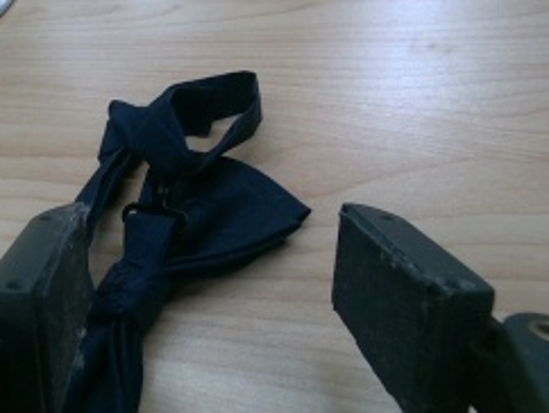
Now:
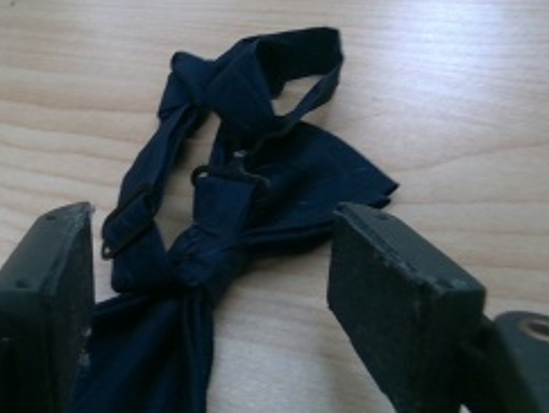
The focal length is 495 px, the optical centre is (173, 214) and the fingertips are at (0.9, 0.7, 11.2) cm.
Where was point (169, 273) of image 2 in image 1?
[97, 303]
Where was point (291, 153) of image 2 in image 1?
[212, 187]
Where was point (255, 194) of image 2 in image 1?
[176, 226]
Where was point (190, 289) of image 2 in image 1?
[117, 316]
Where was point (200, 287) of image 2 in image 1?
[126, 313]
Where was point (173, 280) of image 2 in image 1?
[101, 309]
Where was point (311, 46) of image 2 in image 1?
[231, 89]
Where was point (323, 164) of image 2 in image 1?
[243, 195]
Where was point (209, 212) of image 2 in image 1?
[136, 245]
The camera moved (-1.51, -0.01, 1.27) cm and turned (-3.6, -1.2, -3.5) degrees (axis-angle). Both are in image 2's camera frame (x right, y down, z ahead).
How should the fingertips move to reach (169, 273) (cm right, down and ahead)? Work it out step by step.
In image 1: (97, 303)
Lens distortion: small
Corrected for the turn = (97, 303) rotated by (3.6, 1.2, 3.5) degrees = (104, 267)
Disparity in x = 104 - 169 = -65 px
Pixels from centre = 104 - 173 = -69 px
Depth = (focal length * move right - pixels from centre * move ahead) / disparity = (495 * (-1.51) - (-69) * 1.27) / (-65) = (-747.45 - (-87.63)) / (-65) = -659.82 / (-65) = 10.2 cm
Right of the camera = (x - centre x) * depth / focal length = (169 - 173) * 10.2 / 495 = -0.1 cm
Down from the camera = (y - centre y) * depth / focal length = (273 - 214) * 10.2 / 495 = 1.2 cm
Offset = (right, down, depth) - fingertips = (-0.1, 1.2, 10.2) - (0.9, 0.7, 11.2) = (-1.0, 0.5, -1.0) cm
Between the fingers? yes
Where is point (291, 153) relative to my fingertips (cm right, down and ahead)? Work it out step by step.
In image 1: (212, 187)
Lens distortion: small
Corrected for the turn = (212, 187) rotated by (3.6, 1.2, 3.5) degrees = (225, 158)
Disparity in x = 225 - 291 = -66 px
Pixels from centre = 225 - 173 = 52 px
Depth = (focal length * move right - pixels from centre * move ahead) / disparity = (495 * (-1.51) - 52 * 1.27) / (-66) = (-747.45 - 66.04) / (-66) = -813.49 / (-66) = 12.3 cm
Right of the camera = (x - centre x) * depth / focal length = (291 - 173) * 12.3 / 495 = 2.9 cm
Down from the camera = (y - centre y) * depth / focal length = (153 - 214) * 12.3 / 495 = -1.5 cm
Offset = (right, down, depth) - fingertips = (2.9, -1.5, 12.3) - (0.9, 0.7, 11.2) = (2.0, -2.2, 1.1) cm
Between the fingers? no
